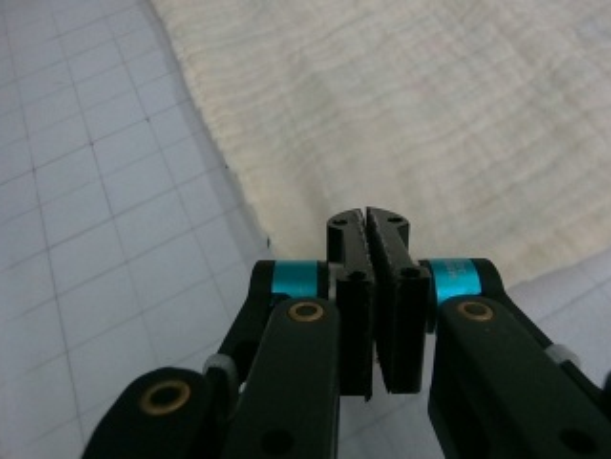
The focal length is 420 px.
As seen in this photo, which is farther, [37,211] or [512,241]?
[37,211]

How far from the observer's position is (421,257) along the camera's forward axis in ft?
0.396

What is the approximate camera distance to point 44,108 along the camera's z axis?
0.585ft

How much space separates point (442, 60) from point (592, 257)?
90 mm

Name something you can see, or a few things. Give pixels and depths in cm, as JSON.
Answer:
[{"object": "cloth", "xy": [487, 106], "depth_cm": 14.4}]

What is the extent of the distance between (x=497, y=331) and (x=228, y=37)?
0.169 meters

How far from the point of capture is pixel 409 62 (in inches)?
6.31

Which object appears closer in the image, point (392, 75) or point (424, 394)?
point (424, 394)

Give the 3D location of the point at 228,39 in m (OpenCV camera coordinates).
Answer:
(-0.034, -0.083, 0.183)

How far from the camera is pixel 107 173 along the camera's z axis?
0.155 m

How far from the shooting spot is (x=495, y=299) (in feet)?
0.251

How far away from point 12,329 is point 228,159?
86 millimetres

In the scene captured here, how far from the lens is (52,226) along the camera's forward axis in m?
0.147

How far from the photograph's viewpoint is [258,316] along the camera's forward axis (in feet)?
0.258

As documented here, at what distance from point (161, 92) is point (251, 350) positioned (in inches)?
5.28

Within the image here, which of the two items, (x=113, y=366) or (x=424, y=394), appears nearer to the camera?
(x=424, y=394)

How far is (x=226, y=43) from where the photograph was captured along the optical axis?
7.16 inches

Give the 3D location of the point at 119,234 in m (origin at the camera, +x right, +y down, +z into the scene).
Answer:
(-0.062, 0.002, 0.141)
